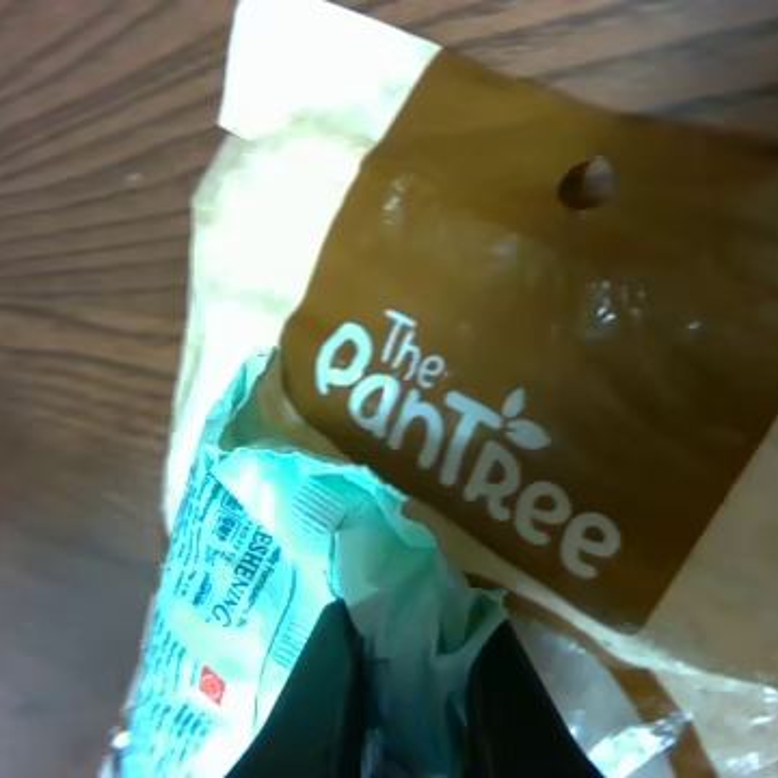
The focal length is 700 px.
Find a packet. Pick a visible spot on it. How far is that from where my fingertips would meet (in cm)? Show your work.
Where the fingertips would meet: at (439, 644), depth: about 9.5 cm
Packet: at (738, 403), depth: about 8.0 cm
Forward = object depth - fingertip depth = 8.0 - 9.5 = -1.5 cm
Right of the fingertips: about 3.4 cm
Down from the fingertips: about -3.3 cm
Distance = sqrt(forward^2 + right^2 + down^2) = sqrt((-1.5)^2 + 3.4^2 + (-3.3)^2) = 5.0 cm
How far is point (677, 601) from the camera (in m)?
0.08
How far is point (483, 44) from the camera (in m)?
0.11
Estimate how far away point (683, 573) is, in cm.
8.3
